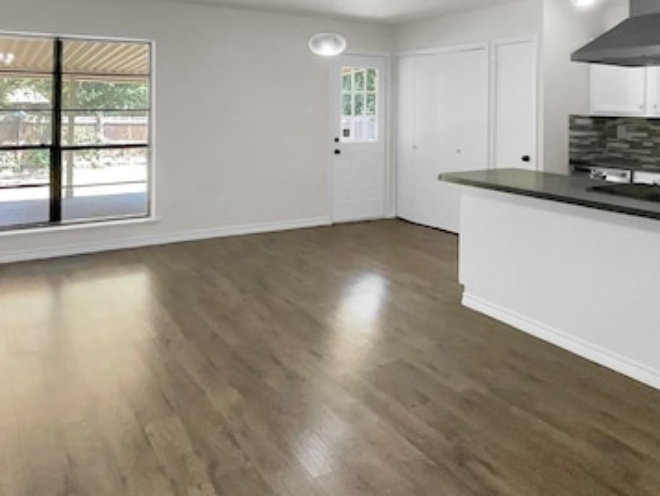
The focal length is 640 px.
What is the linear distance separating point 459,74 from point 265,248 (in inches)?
113

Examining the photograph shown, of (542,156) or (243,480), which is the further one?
(542,156)

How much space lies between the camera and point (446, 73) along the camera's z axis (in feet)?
23.1

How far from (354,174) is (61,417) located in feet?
17.6

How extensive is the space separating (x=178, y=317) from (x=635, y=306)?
280cm

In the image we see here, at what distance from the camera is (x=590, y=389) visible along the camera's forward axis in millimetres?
3269

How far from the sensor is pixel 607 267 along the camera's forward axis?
349 cm

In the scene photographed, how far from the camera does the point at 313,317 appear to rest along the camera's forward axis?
171 inches

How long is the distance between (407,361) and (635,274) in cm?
128

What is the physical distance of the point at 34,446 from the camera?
8.86 ft

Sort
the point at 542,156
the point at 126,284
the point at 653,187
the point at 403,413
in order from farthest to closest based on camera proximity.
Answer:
1. the point at 542,156
2. the point at 126,284
3. the point at 653,187
4. the point at 403,413

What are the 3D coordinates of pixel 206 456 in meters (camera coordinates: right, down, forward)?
(-0.50, 0.83, 2.64)

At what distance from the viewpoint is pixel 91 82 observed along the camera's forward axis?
6.79 meters

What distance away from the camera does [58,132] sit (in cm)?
588

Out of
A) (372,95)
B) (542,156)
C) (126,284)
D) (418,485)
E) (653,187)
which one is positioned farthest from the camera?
(372,95)

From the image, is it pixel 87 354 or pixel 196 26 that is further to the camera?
pixel 196 26

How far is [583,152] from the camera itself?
6373mm

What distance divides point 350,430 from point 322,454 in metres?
0.23

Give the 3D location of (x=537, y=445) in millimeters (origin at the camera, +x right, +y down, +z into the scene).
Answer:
(867, 815, 2734)

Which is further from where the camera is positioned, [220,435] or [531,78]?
[531,78]

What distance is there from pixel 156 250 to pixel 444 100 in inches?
140

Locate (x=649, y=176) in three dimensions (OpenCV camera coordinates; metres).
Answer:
(2.85, -0.64, 5.63)

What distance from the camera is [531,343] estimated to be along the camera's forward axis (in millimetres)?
3901
